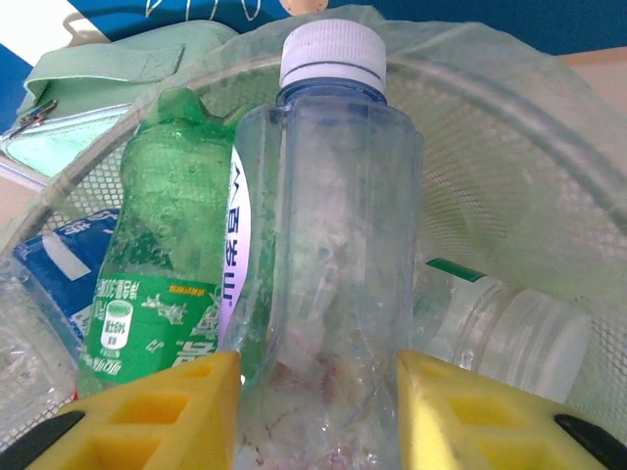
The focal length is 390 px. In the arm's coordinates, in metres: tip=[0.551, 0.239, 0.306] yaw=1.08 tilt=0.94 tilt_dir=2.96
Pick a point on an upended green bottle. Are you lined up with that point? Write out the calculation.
Upended green bottle: pixel (155, 305)
Going straight down, the gripper lands at: (317, 372)
Gap right in the image ≈ -0.047 m
Gap up in the image ≈ 0.018 m
Image right, in the arm's axes = (cos(yaw), sin(yaw)) = (cos(1.08), sin(1.08)) = (0.471, 0.882)
Image up, in the arm's axes = (-sin(yaw), cos(yaw)) = (-0.882, 0.471)
Move = gap right × image right + gap up × image up = -0.047 × (0.471, 0.882) + 0.018 × (-0.882, 0.471) = (-0.038, -0.033) m
New position = tip + move = (0.551, 0.239) + (-0.038, -0.033) = (0.513, 0.206) m
Length of the move = √((-0.038)² + (-0.033)²) = 0.050 m
Lined up (within 0.02 m)? 0.050 ≥ 0.02, so no
